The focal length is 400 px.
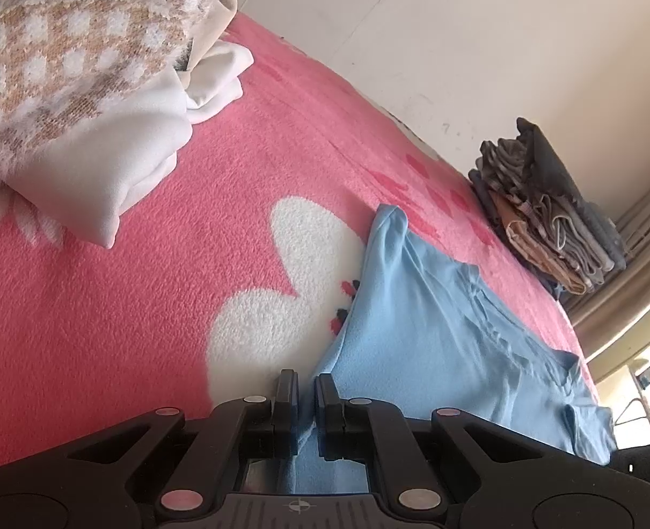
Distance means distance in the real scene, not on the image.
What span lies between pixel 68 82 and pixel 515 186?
59.4 cm

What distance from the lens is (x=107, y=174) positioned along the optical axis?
0.108 metres

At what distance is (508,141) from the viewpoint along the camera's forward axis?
0.645m

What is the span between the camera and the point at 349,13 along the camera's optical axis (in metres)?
1.148

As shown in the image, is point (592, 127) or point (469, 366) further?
point (592, 127)

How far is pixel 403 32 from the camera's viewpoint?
1.178m

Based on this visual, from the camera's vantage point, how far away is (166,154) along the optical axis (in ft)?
0.443

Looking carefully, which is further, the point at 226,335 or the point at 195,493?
the point at 226,335

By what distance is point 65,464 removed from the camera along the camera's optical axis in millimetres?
61

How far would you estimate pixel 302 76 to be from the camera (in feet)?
1.506

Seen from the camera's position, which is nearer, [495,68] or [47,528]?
[47,528]

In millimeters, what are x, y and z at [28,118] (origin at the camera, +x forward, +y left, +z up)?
(84, 82, 43)

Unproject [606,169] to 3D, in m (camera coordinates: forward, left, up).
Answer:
(1.361, -1.195, 0.419)

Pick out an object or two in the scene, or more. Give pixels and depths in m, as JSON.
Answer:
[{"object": "pink fleece blanket", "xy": [85, 339], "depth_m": 0.105}, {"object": "light blue T-shirt", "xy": [434, 323], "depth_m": 0.252}]

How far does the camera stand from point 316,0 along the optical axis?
112.3 cm

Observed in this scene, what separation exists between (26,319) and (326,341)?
4.88 inches

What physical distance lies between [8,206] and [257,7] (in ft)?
4.375

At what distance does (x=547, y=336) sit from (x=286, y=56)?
0.490 meters
